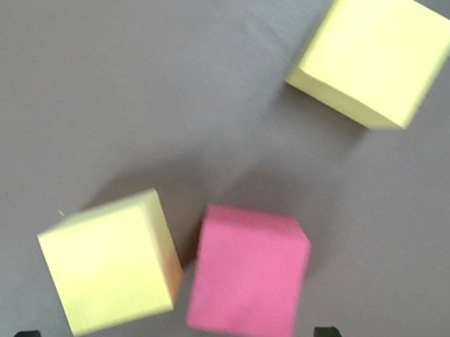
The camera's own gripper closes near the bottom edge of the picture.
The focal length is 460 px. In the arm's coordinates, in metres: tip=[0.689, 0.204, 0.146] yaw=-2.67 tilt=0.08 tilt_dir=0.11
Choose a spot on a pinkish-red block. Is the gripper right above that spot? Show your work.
Pinkish-red block: pixel (252, 256)
Spot straight below the gripper: (200, 261)
Offset right in the picture ≈ 0.028 m
Offset up in the picture ≈ 0.002 m
Picture right, in the arm's axes = (cos(yaw), sin(yaw)) = (cos(-2.67), sin(-2.67)) = (-0.891, -0.454)
Picture up, in the arm's axes = (-sin(yaw), cos(yaw)) = (0.454, -0.891)
Move = offset right × picture right + offset up × picture up = 0.028 × (-0.891, -0.454) + 0.002 × (0.454, -0.891) = (-0.024, -0.014) m
Target = tip + move = (0.689, 0.204) + (-0.024, -0.014) = (0.665, 0.190) m
Length of the move = √((-0.024)² + (-0.014)²) = 0.028 m
Lined up (within 0.02 m)? 0.028 ≥ 0.02, so no
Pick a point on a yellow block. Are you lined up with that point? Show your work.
Yellow block: pixel (376, 53)
Spot straight below the gripper: (200, 261)
Offset right in the picture ≈ 0.093 m
Offset up in the picture ≈ 0.111 m
Picture right, in the arm's axes = (cos(yaw), sin(yaw)) = (cos(-2.67), sin(-2.67)) = (-0.891, -0.454)
Picture up, in the arm's axes = (-sin(yaw), cos(yaw)) = (0.454, -0.891)
Move = offset right × picture right + offset up × picture up = 0.093 × (-0.891, -0.454) + 0.111 × (0.454, -0.891) = (-0.032, -0.141) m
Target = tip + move = (0.689, 0.204) + (-0.032, -0.141) = (0.657, 0.063) m
Length of the move = √((-0.032)² + (-0.141)²) = 0.145 m
Lined up (within 0.02 m)? 0.145 ≥ 0.02, so no
